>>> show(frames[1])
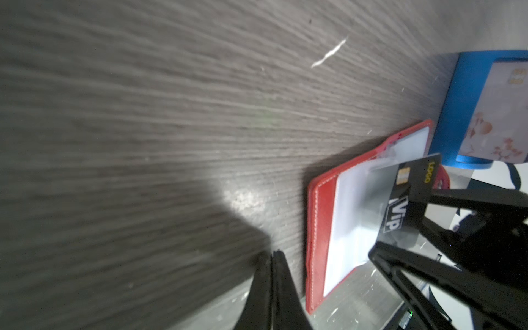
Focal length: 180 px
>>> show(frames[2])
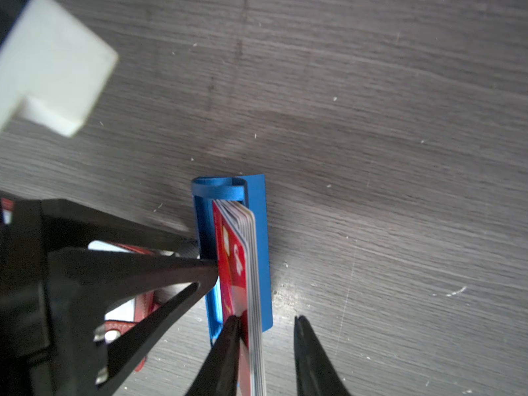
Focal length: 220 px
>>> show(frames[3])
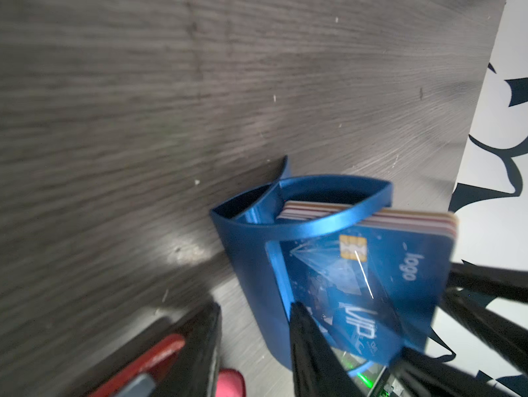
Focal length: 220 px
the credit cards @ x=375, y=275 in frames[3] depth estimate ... 83 millimeters
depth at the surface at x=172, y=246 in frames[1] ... 64 millimeters
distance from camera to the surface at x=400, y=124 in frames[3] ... 187 millimeters
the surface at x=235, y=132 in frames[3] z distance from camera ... 81 millimeters
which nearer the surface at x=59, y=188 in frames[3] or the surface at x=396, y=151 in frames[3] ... The surface at x=59, y=188 in frames[3]
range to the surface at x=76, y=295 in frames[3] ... 59 millimeters
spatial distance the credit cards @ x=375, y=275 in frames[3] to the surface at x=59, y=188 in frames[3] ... 99 millimeters
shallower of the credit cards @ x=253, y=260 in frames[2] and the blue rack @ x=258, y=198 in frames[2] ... The credit cards
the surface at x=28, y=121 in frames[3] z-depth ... 44 millimeters
